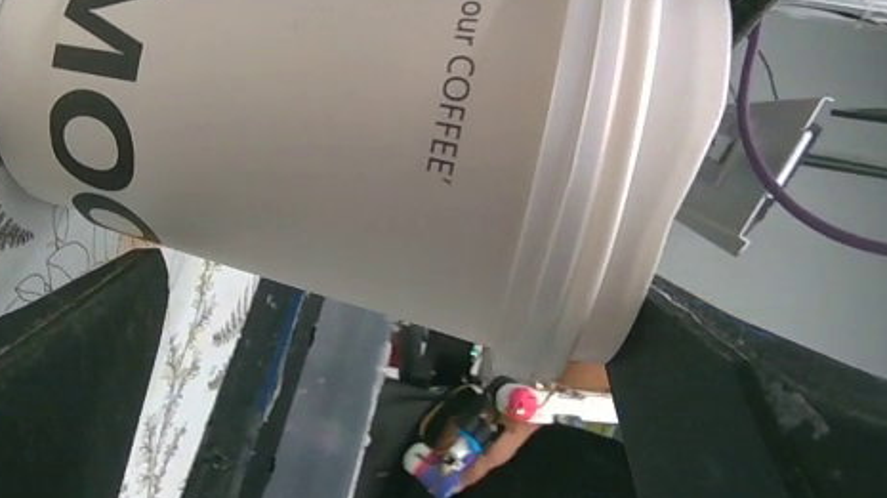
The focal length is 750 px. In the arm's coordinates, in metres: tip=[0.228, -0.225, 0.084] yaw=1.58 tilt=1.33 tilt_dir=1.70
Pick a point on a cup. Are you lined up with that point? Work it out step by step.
Cup: pixel (395, 124)
Going straight down, the gripper lands at: (40, 200)
Offset right in the image ≈ -0.007 m, ignoring height (the point only appears right of the landing spot because of the viewpoint)
Offset up in the image ≈ 0.043 m
Image right, in the arm's axes = (cos(yaw), sin(yaw)) = (cos(1.58), sin(1.58)) = (-0.009, 1.000)
Image up, in the arm's axes = (-sin(yaw), cos(yaw)) = (-1.000, -0.009)
Move = offset right × image right + offset up × image up = -0.007 × (-0.009, 1.000) + 0.043 × (-1.000, -0.009) = (-0.043, -0.007) m
Goal = tip + move = (0.228, -0.225) + (-0.043, -0.007) = (0.185, -0.232) m
Distance to move = √((-0.043)² + (-0.007)²) = 0.044 m
Lined up (within 0.02 m)? 0.044 ≥ 0.02, so no
